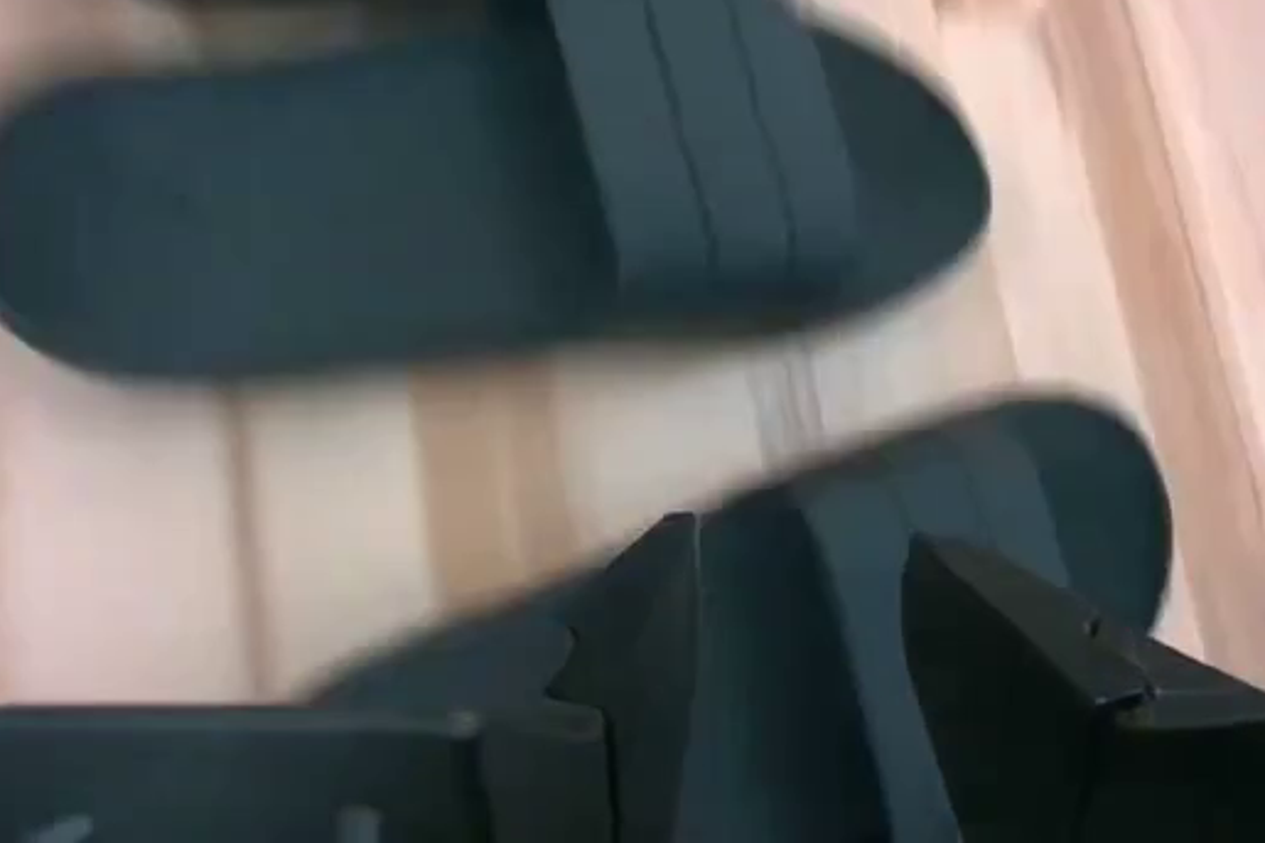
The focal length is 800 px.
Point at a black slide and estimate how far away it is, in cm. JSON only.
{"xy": [632, 163], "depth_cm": 16.0}
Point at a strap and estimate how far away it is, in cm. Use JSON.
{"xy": [691, 60], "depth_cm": 17.4}
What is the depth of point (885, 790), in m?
0.154
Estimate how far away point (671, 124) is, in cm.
16.7
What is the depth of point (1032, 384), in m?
0.250
